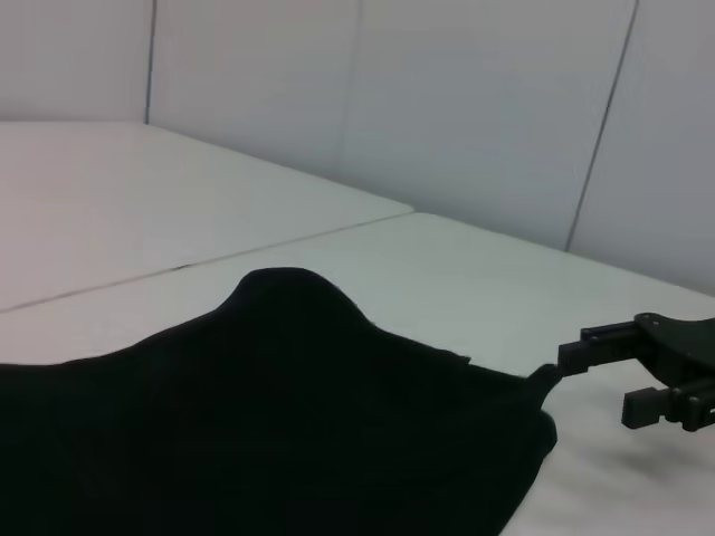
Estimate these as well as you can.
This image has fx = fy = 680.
* **farther from lens, the surface at x=661, y=453 or the surface at x=78, y=86:** surface at x=78, y=86
* **the surface at x=105, y=69 distance from lens (centimeters):** 110.6
* **distance camera to the surface at x=223, y=97 (centimeters):** 110.5
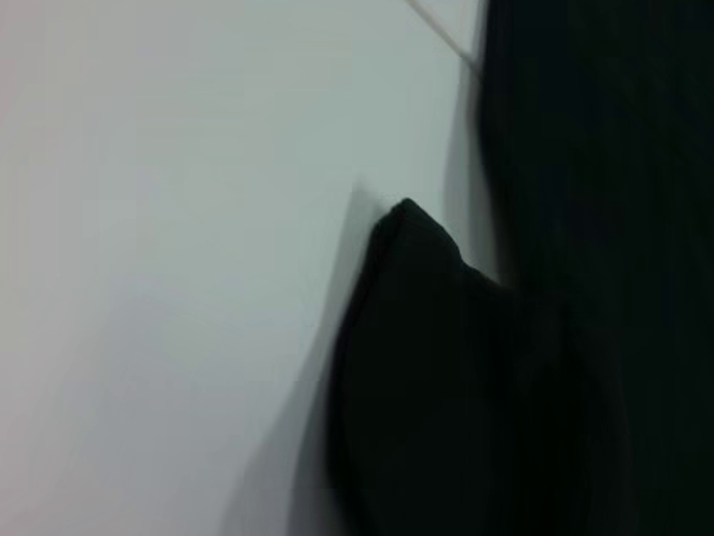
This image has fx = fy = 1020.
* **farther from lens, the surface at x=335, y=407 or the surface at x=115, y=464:** surface at x=335, y=407
* **the surface at x=79, y=91 distance from lens (centimeters):** 20.6
* **distance camera to the surface at x=596, y=177 (centimeters):** 37.6
